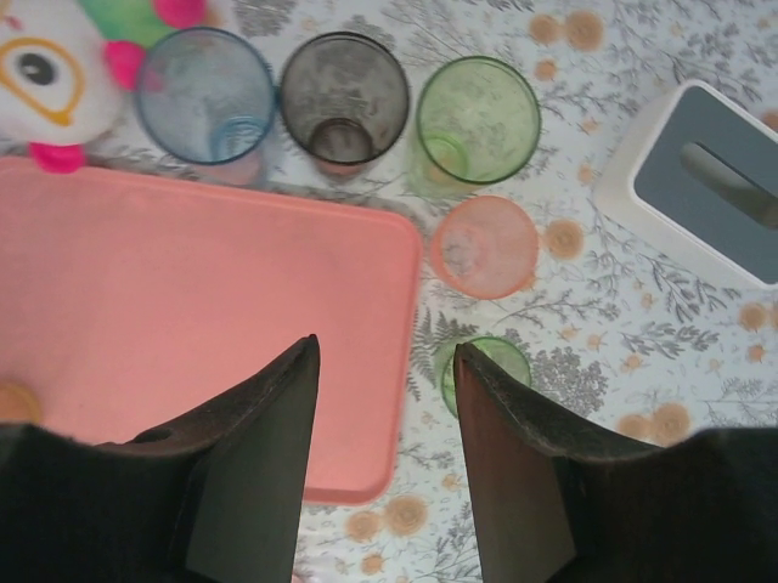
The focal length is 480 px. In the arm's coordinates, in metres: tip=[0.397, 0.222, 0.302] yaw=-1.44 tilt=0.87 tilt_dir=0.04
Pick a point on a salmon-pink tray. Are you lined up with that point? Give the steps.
Salmon-pink tray: pixel (152, 290)
Spot straight below the gripper: (357, 310)
Error right in the picture ≈ -0.178 m
Error up in the picture ≈ 0.018 m
Picture right, in the arm's axes = (cos(yaw), sin(yaw)) = (cos(-1.44), sin(-1.44)) = (0.130, -0.991)
Picture up, in the arm's axes = (-sin(yaw), cos(yaw)) = (0.991, 0.130)
Move = error right × picture right + error up × picture up = -0.178 × (0.130, -0.991) + 0.018 × (0.991, 0.130) = (-0.005, 0.179) m
Goal = tip + move = (0.397, 0.222) + (-0.005, 0.179) = (0.392, 0.401) m
Distance to move = √((-0.005)² + 0.179²) = 0.179 m
Lined up (within 0.02 m)? 0.179 ≥ 0.02, so no
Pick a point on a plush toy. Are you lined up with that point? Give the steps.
Plush toy: pixel (66, 75)
Spot straight below the gripper: (357, 310)
Error right in the picture ≈ -0.212 m
Error up in the picture ≈ 0.174 m
Picture right, in the arm's axes = (cos(yaw), sin(yaw)) = (cos(-1.44), sin(-1.44)) = (0.130, -0.991)
Picture up, in the arm's axes = (-sin(yaw), cos(yaw)) = (0.991, 0.130)
Move = error right × picture right + error up × picture up = -0.212 × (0.130, -0.991) + 0.174 × (0.991, 0.130) = (0.145, 0.233) m
Goal = tip + move = (0.397, 0.222) + (0.145, 0.233) = (0.542, 0.455) m
Distance to move = √(0.145² + 0.233²) = 0.274 m
Lined up (within 0.02 m)? 0.274 ≥ 0.02, so no
